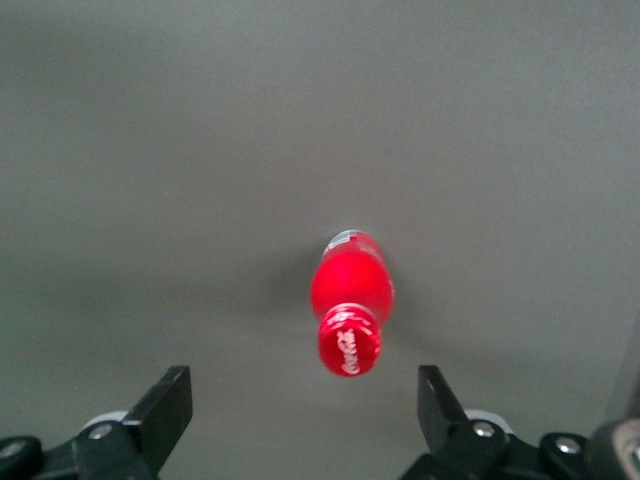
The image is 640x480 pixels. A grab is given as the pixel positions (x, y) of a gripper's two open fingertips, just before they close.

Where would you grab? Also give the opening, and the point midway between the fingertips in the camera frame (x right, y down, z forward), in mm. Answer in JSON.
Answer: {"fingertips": [[299, 324], [397, 321]], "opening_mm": 50, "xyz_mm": [12, 41, 194]}

